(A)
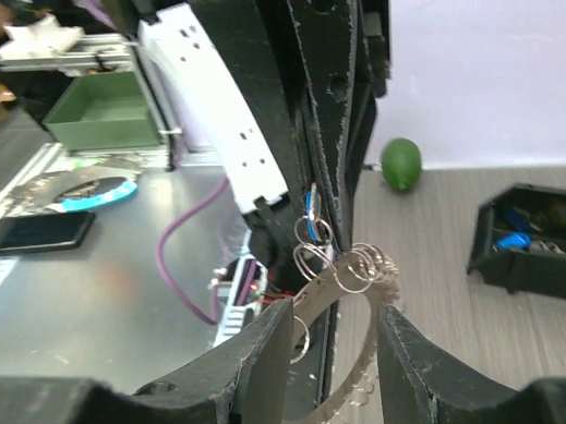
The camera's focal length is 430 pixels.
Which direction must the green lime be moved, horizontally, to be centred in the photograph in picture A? Left
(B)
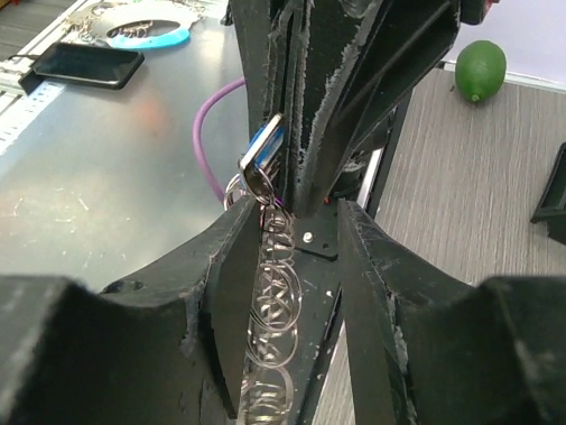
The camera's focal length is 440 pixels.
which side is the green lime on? Right
